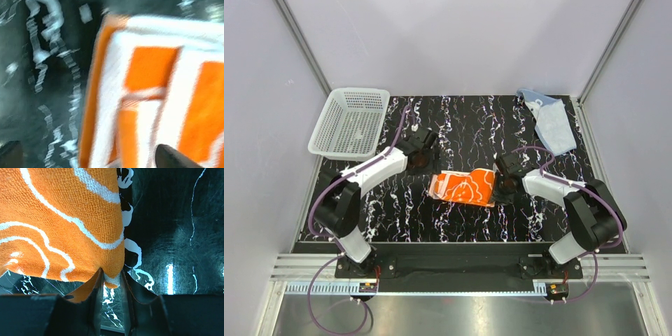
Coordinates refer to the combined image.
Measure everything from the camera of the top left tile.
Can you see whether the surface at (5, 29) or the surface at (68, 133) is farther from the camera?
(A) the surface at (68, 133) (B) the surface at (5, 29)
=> (A) the surface at (68, 133)
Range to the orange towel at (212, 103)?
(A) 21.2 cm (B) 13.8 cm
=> (A) 21.2 cm
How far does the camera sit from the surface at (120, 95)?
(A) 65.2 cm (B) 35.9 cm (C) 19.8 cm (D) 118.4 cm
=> (C) 19.8 cm
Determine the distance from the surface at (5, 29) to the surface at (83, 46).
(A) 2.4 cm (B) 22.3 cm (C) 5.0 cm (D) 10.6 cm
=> (C) 5.0 cm
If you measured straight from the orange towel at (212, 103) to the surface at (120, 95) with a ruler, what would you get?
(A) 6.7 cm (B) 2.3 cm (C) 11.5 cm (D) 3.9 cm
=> (A) 6.7 cm
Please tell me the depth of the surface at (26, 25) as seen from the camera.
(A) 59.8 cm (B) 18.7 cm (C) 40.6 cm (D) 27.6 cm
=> (B) 18.7 cm
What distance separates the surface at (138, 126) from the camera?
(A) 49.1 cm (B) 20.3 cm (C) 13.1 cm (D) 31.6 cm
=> (B) 20.3 cm
